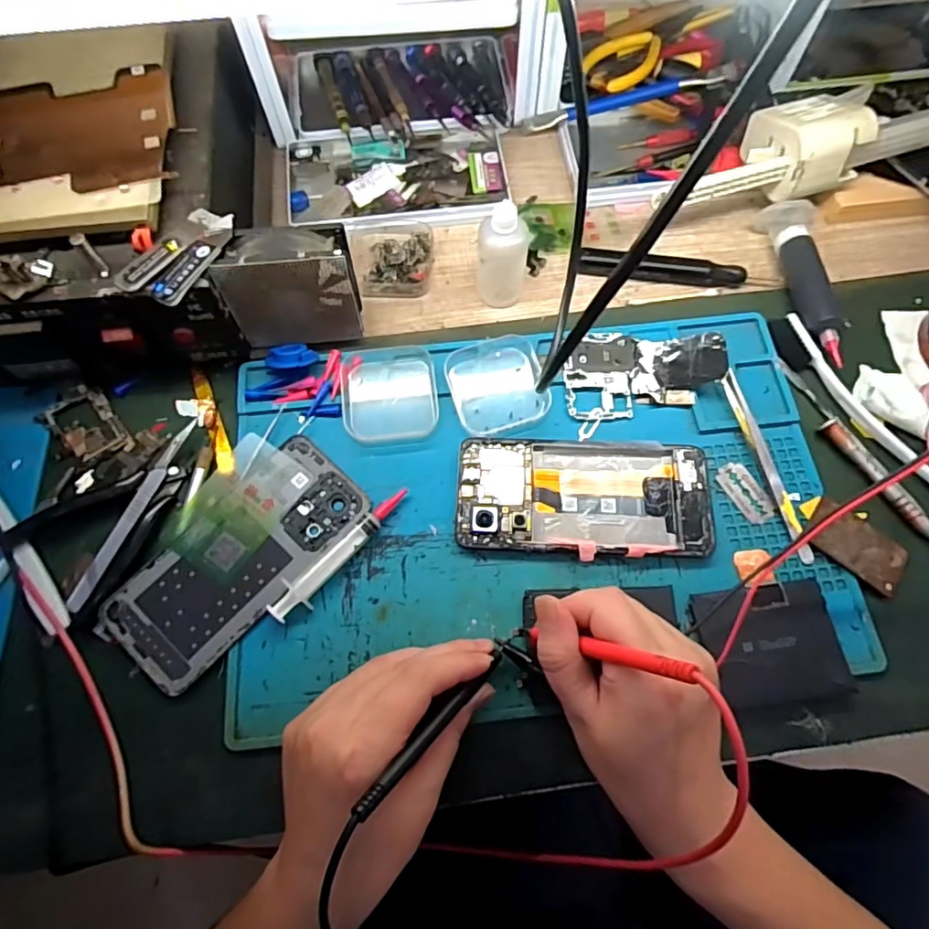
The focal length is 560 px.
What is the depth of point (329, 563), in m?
0.336
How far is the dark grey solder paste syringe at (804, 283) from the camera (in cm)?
40.7
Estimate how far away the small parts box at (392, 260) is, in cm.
42.2
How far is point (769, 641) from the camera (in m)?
0.317
